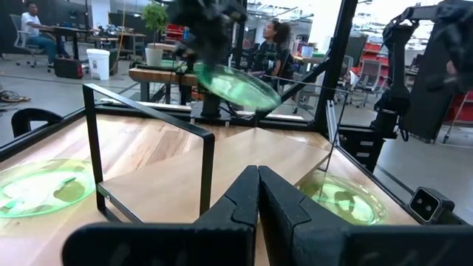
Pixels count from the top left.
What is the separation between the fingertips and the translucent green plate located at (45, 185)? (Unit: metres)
0.429
